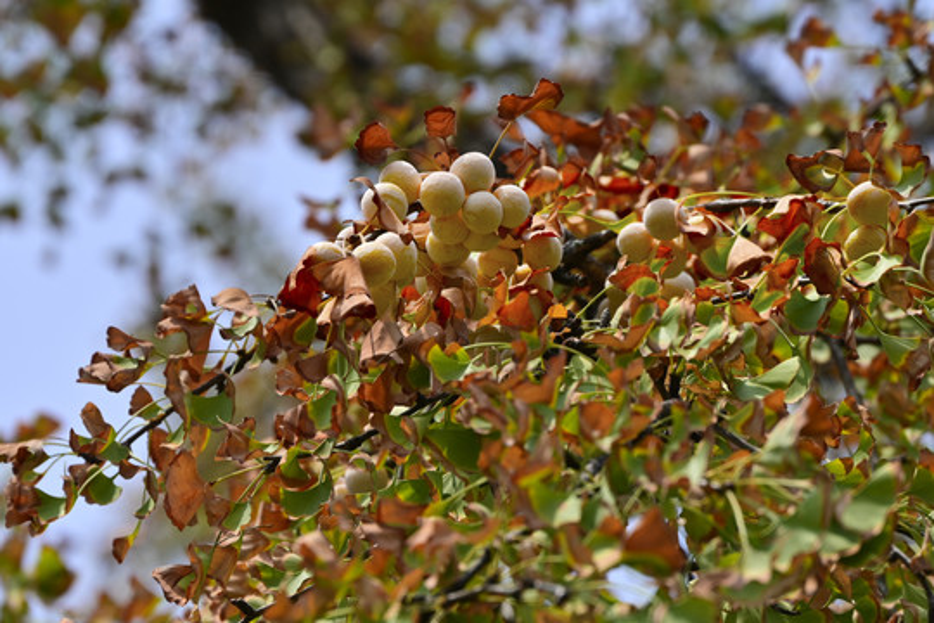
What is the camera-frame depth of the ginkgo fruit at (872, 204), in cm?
167.1
